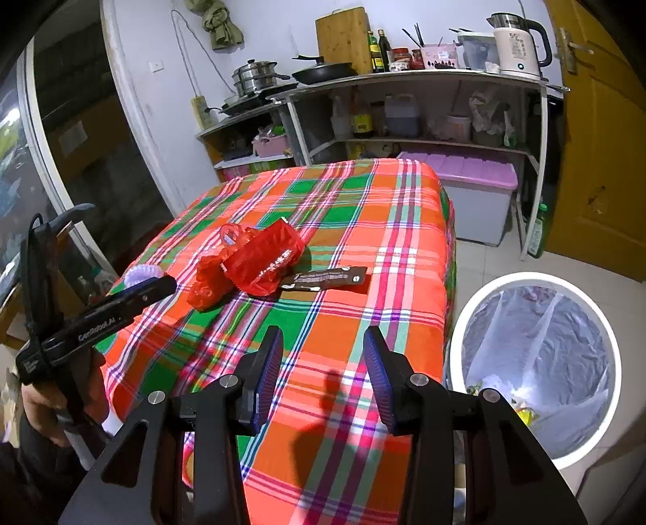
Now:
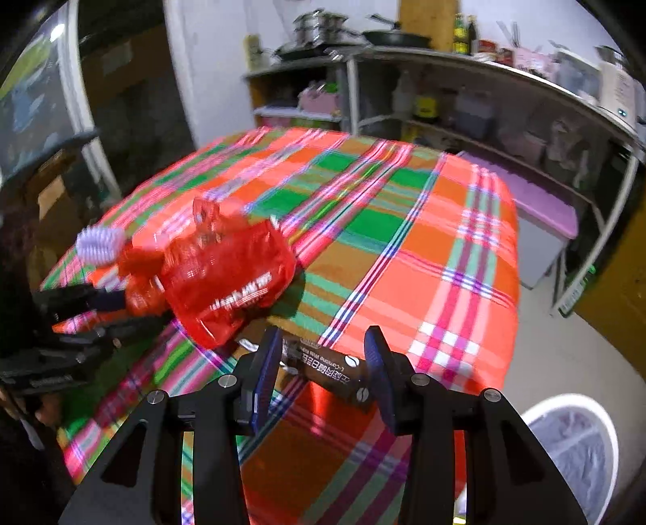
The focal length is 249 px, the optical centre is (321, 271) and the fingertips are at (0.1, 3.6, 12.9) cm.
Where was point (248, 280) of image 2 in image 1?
[278, 255]
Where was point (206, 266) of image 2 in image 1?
[251, 251]
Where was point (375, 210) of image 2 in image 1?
[337, 206]
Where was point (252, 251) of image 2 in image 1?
[276, 239]
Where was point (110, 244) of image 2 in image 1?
[155, 274]
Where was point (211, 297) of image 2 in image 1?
[258, 270]
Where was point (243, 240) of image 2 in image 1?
[269, 234]
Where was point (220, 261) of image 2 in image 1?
[260, 248]
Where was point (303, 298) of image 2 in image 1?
[312, 258]
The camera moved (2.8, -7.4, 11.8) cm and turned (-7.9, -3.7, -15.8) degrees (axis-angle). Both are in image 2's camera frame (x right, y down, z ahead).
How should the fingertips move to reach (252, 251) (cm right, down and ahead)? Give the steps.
Match in image 1: (276, 239)
Lens distortion: small
With the camera's turn undone = (276, 239) rotated by (7.9, 3.7, 15.8) degrees = (307, 195)
Disparity in y = 195 − 251 = -56 px
Pixels from centre = 195 − 271 = -76 px
Depth = (focal length × move down − pixels from centre × move ahead) / disparity = (249 × (-7.4) − (-76) × 11.8) / (-56) = (-1842.6 − (-896.8)) / (-56) = -945.8 / (-56) = 16.9 cm
Right of the camera ≈ -4.8 cm
Down from the camera ≈ -1.4 cm
From the fingertips = (right, down, depth) − fingertips = (-4.8, -1.4, 16.9) − (0.1, 3.6, 12.9) = (-4.9, -5.0, 4.0) cm
Between the fingers? no
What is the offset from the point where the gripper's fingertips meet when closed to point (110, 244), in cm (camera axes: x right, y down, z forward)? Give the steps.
Match in image 1: (155, 274)
Lens distortion: too large to triangulate
Estimated depth ≈ 21.0 cm
Right of the camera ≈ -24.6 cm
Down from the camera ≈ -3.1 cm
From the fingertips = (right, down, depth) − fingertips = (-24.6, -3.1, 21.0) − (0.1, 3.6, 12.9) = (-24.7, -6.7, 8.1) cm
Between the fingers? no
